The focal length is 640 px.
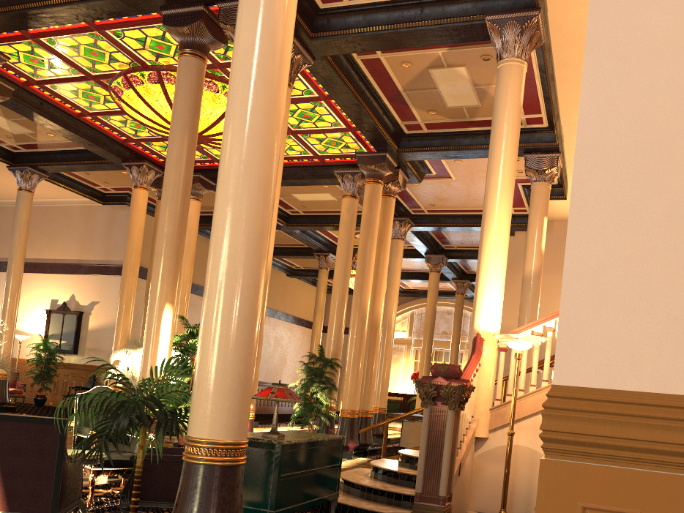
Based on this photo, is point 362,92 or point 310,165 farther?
point 310,165

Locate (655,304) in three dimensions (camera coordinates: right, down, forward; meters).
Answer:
(0.83, 0.12, 1.63)

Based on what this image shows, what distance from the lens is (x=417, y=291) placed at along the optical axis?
29111mm

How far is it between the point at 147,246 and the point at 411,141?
33.3 ft

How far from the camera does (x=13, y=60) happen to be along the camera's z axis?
1159cm

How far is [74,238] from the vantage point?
20.3 metres

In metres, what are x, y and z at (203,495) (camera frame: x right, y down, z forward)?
(-0.77, 1.34, 3.49)

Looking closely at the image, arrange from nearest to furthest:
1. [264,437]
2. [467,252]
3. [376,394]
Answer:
1. [264,437]
2. [376,394]
3. [467,252]

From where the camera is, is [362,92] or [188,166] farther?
[362,92]

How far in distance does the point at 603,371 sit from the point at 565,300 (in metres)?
0.22

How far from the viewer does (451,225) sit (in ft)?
56.6

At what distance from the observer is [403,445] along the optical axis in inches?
589

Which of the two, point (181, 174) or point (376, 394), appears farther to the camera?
point (376, 394)

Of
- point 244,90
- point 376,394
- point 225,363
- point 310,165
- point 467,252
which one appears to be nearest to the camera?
point 225,363

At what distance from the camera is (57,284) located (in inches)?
793

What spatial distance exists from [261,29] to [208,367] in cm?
201

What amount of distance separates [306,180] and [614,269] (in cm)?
1342

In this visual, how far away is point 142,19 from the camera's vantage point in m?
9.83

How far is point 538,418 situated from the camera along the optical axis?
275 inches

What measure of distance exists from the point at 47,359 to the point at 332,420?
10.0 metres

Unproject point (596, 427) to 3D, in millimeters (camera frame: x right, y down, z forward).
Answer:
(676, 442, 1590)

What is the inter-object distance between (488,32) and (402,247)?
8.82m

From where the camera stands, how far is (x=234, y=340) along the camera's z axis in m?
3.70
